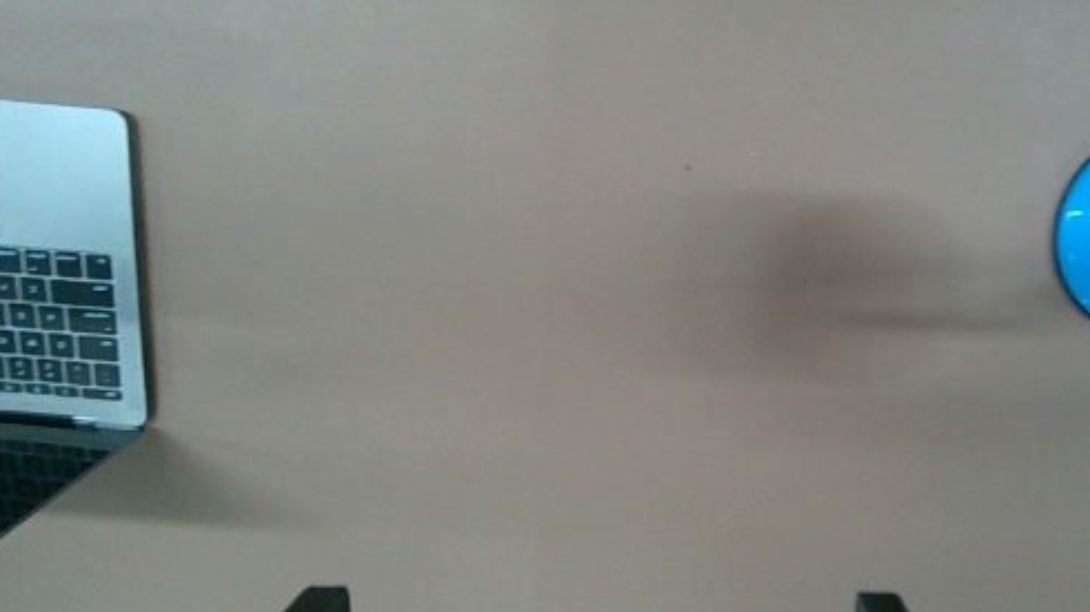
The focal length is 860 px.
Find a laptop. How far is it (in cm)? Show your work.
Position in the image: (47, 296)
Edges: (51, 105), (51, 497)
Size in the image = 497 − 105 = 392 px
Actual size ≈ 23.9 cm
Distance = focal length × actual size ÷ size in the image = 860 × 23.9 ÷ 392 = 52.4 cm
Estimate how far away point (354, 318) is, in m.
0.565
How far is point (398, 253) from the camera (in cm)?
55.5
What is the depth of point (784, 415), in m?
0.583
